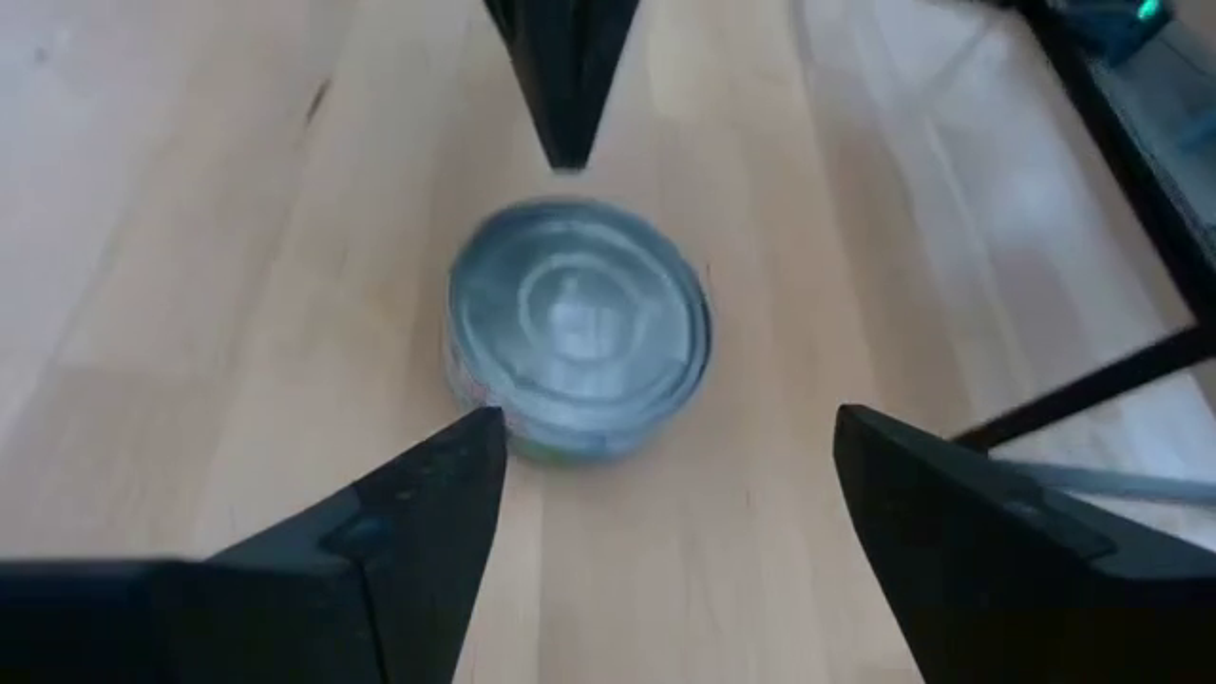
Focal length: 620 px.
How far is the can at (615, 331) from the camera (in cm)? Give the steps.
True size: about 8.6 cm
Opposite edges: (447, 331), (709, 331)
Size in the image = 709 - 447 = 262 px
Distance from the camera = focal length * true size / size in the image = 620 * 8.6 / 262 = 20.4 cm
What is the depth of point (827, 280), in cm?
28.2
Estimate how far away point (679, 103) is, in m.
0.314
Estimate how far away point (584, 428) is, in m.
0.183
